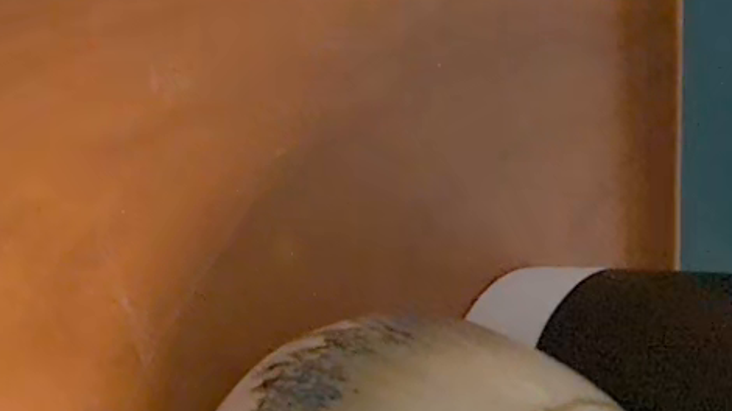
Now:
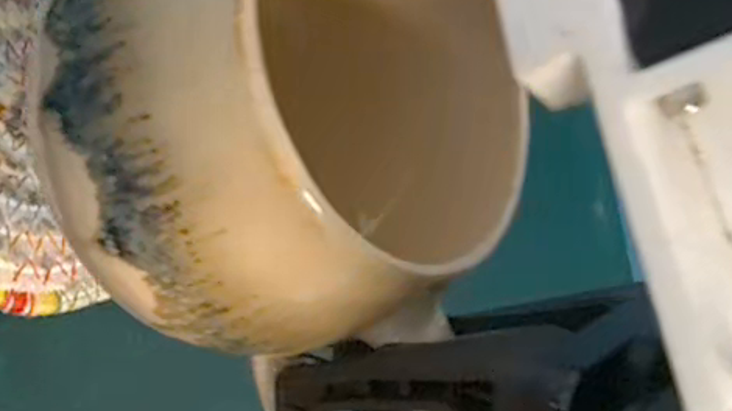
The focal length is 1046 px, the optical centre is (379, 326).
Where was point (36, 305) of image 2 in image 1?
out of view
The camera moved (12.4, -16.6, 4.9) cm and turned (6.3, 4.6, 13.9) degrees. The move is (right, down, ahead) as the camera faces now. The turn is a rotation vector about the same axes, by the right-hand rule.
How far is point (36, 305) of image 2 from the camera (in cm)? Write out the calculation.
Same point in image 1: out of view, so can't triangulate
Depth ≈ 29.5 cm
